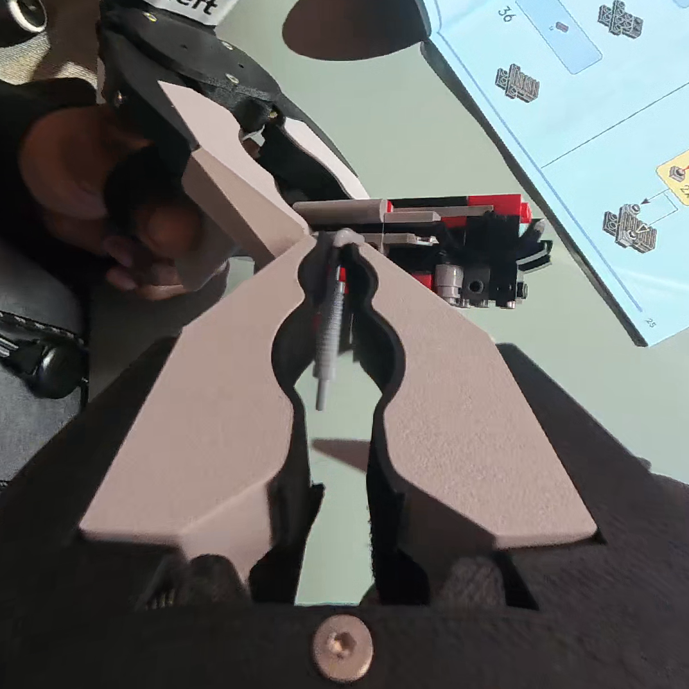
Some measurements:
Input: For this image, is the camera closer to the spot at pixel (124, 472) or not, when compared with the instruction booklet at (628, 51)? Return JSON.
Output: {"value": true}
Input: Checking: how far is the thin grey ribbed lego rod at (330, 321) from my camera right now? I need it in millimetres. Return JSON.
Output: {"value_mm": 151}
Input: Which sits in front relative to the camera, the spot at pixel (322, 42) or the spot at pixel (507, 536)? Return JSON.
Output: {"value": "spot at pixel (507, 536)"}
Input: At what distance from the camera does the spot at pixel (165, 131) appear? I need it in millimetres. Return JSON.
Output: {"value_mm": 162}
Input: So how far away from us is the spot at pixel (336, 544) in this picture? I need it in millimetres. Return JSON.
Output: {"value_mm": 254}
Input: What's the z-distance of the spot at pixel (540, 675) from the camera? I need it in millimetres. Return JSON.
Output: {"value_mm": 53}
